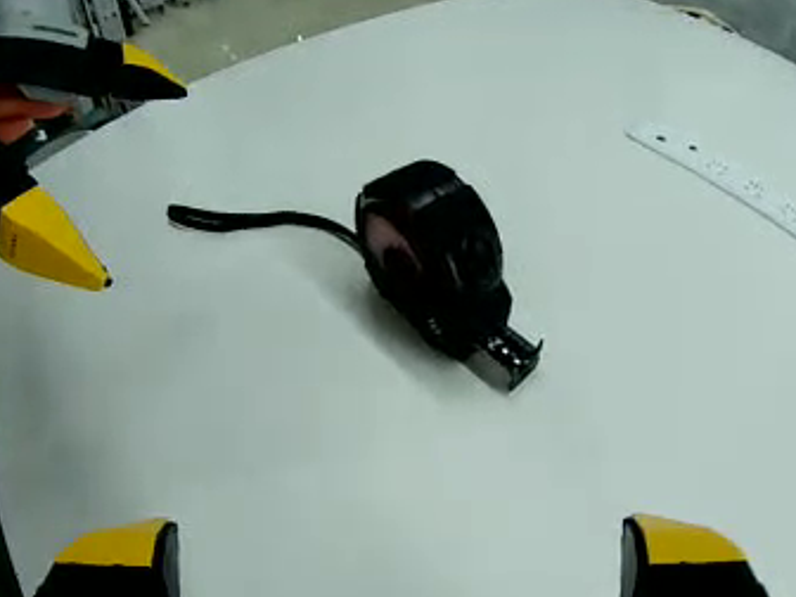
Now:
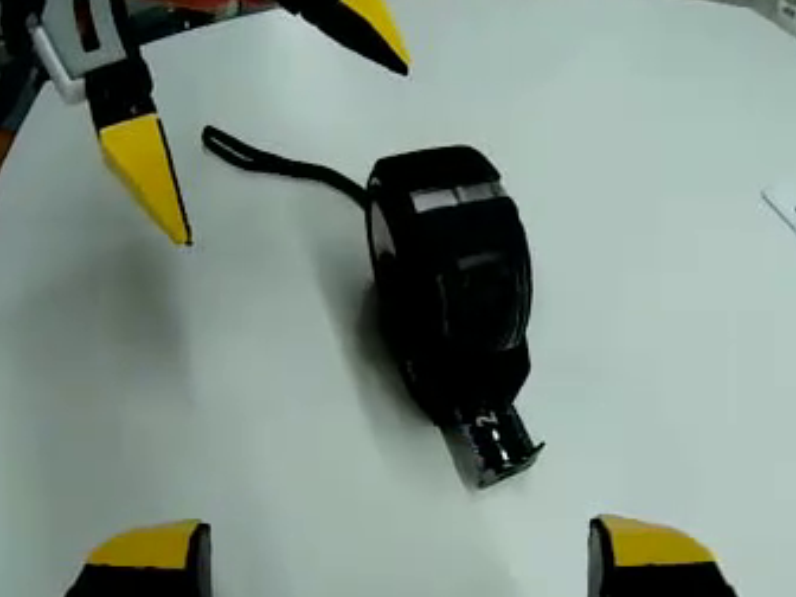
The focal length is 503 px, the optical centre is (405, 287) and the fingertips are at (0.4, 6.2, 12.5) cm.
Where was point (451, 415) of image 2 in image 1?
[470, 348]
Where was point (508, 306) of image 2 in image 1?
[490, 257]
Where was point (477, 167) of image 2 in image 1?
[440, 171]
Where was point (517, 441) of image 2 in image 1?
[521, 349]
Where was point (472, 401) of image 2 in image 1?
[481, 334]
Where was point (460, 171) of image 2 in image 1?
[432, 177]
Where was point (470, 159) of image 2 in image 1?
[434, 168]
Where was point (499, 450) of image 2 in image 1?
[513, 359]
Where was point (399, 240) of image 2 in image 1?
[406, 233]
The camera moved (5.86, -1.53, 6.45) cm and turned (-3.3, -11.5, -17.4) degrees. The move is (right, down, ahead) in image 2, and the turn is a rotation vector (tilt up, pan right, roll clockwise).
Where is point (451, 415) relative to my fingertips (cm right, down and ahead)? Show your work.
In image 1: (470, 348)
Lens distortion: small
With the camera's turn undone = (470, 348) rotated by (3.3, 11.5, 17.4) degrees = (556, 354)
Parallax in x = 556 − 451 = 105 px
Pixels from centre = 556 − 405 = 151 px
Depth = (focal length × move right − pixels from centre × move ahead) ÷ parallax = (503 × 5.86 − 151 × 6.45) ÷ 105 = (2947.58 − 973.95) ÷ 105 = 1973.63 ÷ 105 = 18.8 cm
Right of the camera = (x − centre x) × depth ÷ focal length = (451 − 405) × 18.8 ÷ 503 = 1.7 cm
Down from the camera = (y − centre y) × depth ÷ focal length = (415 − 287) × 18.8 ÷ 503 = 4.8 cm
Offset = (right, down, depth) − fingertips = (1.7, 4.8, 18.8) − (0.4, 6.2, 12.5) = (1.3, -1.4, 6.3) cm
If I closed now, would that point be between the fingertips? no
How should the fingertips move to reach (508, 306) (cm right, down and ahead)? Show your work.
In image 1: (490, 257)
Lens distortion: small
With the camera's turn undone = (490, 257) rotated by (3.3, 11.5, 17.4) degrees = (608, 270)
Parallax in x = 608 − 508 = 100 px
Pixels from centre = 608 − 405 = 203 px
Depth = (focal length × move right − pixels from centre × move ahead) ÷ parallax = (503 × 5.86 − 203 × 6.45) ÷ 100 = (2947.58 − 1309.35) ÷ 100 = 1638.23 ÷ 100 = 16.4 cm
Right of the camera = (x − centre x) × depth ÷ focal length = (508 − 405) × 16.4 ÷ 503 = 3.4 cm
Down from the camera = (y − centre y) × depth ÷ focal length = (306 − 287) × 16.4 ÷ 503 = 0.6 cm
Offset = (right, down, depth) − fingertips = (3.4, 0.6, 16.4) − (0.4, 6.2, 12.5) = (3.0, -5.6, 3.9) cm
If I closed now, would that point be between the fingertips? no
